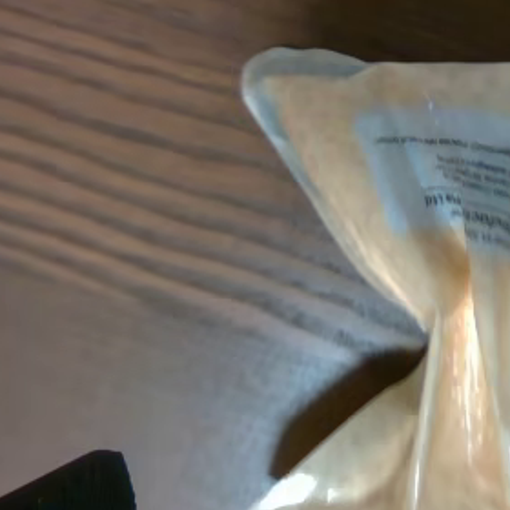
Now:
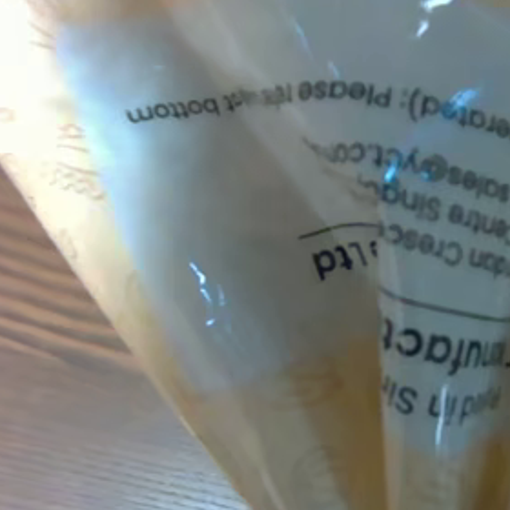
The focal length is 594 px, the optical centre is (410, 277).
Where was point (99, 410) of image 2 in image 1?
[197, 374]
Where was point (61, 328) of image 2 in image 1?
[134, 254]
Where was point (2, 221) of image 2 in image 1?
[30, 81]
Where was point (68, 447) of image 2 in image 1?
[162, 417]
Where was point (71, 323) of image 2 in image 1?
[148, 247]
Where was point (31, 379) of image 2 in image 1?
[104, 325]
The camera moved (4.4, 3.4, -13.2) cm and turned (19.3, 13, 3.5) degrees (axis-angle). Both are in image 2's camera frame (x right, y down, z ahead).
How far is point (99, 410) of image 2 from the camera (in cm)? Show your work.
Same point in image 1: (197, 374)
Lens distortion: small
Corrected for the turn = (197, 374) rotated by (-19.3, -13, -3.5) degrees = (-2, 653)
Shift in y = 653 − 410 = 243 px
Pixels from centre = 653 − 277 = 376 px
Depth = (focal length × move down − pixels from centre × move ahead) / shift = (594 × 3.4 − 376 × (-13.2)) / 243 = (2019.6 − (-4963.2)) / 243 = 6982.8 / 243 = 28.7 cm
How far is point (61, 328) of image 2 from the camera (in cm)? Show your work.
Same point in image 1: (134, 254)
Lens distortion: small
Corrected for the turn = (134, 254) rotated by (-19.3, -13, -3.5) degrees = (-70, 499)
Shift in y = 499 − 328 = 171 px
Pixels from centre = 499 − 277 = 222 px
Depth = (focal length × move down − pixels from centre × move ahead) / shift = (594 × 3.4 − 222 × (-13.2)) / 171 = (2019.6 − (-2930.4)) / 171 = 4950 / 171 = 28.9 cm
